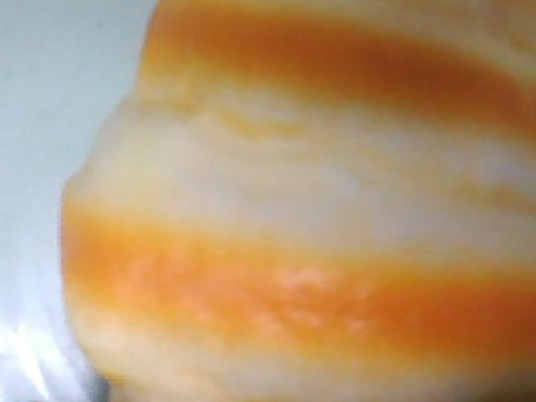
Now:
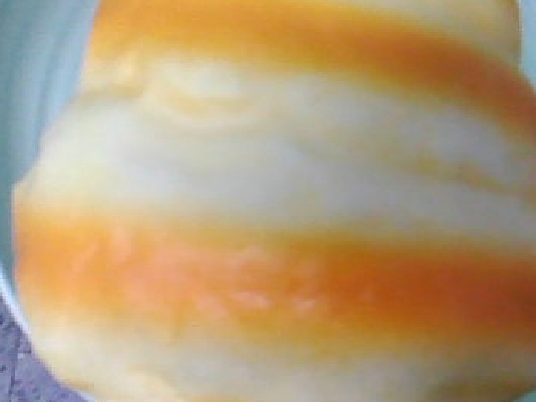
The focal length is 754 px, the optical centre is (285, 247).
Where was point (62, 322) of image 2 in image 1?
moved
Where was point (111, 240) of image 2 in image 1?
moved
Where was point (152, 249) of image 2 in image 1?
moved
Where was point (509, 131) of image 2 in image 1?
moved
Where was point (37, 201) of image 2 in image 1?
moved
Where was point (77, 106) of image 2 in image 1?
moved
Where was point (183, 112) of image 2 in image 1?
moved
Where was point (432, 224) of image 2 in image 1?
moved
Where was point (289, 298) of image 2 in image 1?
moved
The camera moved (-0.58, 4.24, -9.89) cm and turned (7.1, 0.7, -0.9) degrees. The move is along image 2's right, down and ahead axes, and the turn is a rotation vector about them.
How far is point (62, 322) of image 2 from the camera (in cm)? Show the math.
Same point in image 1: it moved, so can't triangulate
Depth by eye ≈ 8.7 cm
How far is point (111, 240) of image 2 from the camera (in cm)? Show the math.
Same point in image 1: it moved, so can't triangulate
Depth by eye ≈ 8.3 cm
